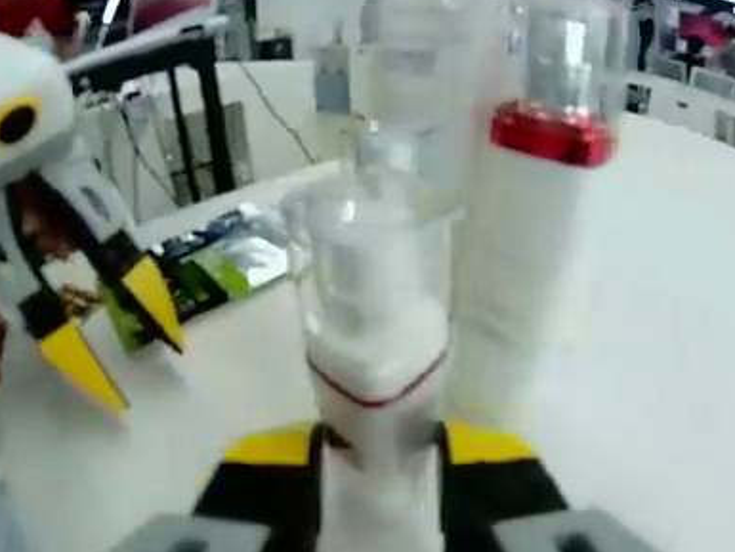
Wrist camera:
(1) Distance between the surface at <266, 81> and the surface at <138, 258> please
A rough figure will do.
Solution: about 1811 millimeters
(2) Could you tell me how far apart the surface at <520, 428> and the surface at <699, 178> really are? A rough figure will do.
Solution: about 515 millimeters
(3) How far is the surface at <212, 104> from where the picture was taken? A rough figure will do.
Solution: about 611 millimeters
